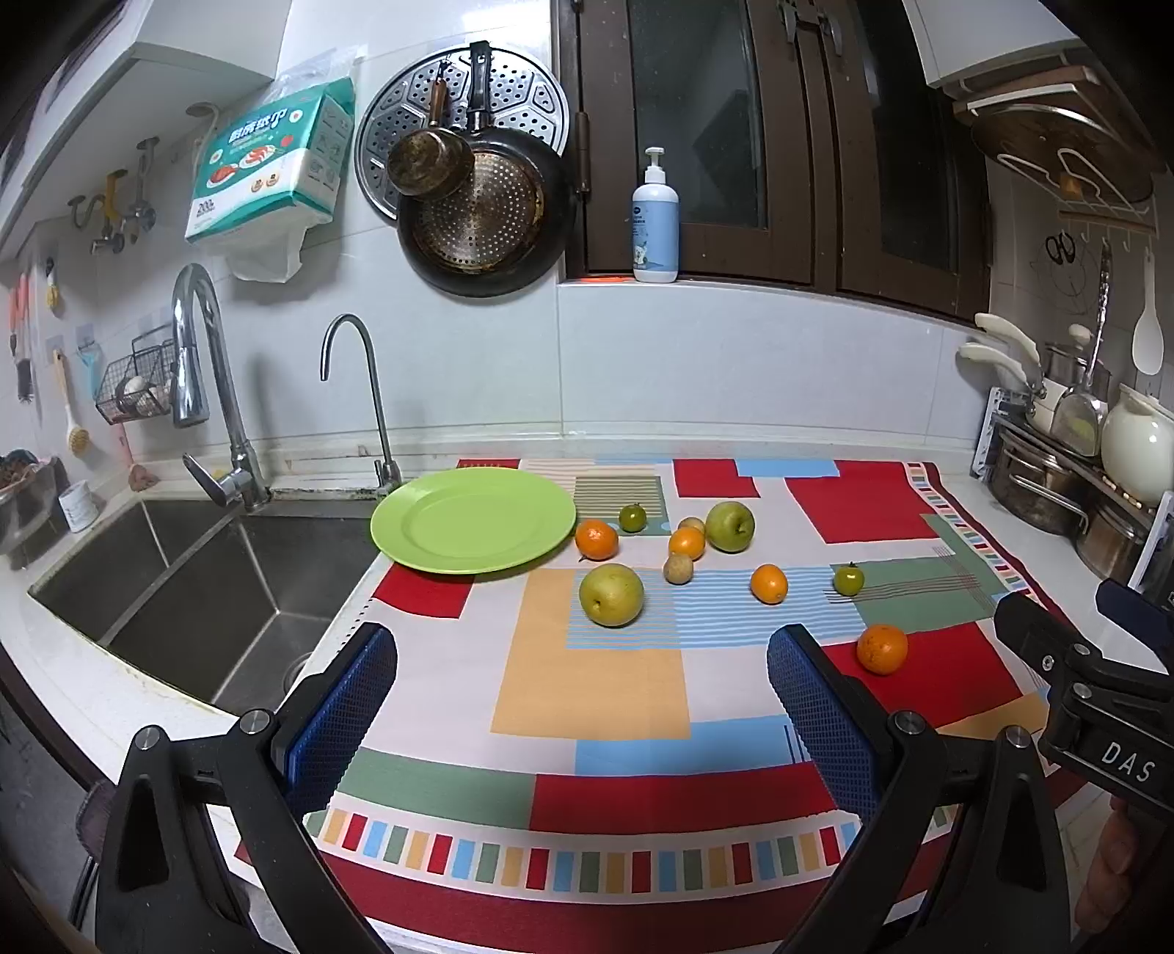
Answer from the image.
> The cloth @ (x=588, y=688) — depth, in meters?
It's roughly 0.29 m from the lens.
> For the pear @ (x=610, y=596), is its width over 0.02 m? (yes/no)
Yes
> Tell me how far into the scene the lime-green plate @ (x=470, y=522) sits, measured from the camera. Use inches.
19 in or so.
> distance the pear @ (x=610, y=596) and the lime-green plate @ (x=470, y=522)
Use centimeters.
Estimated: 21 cm.
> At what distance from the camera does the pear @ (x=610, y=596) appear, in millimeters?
About 322 mm from the camera.
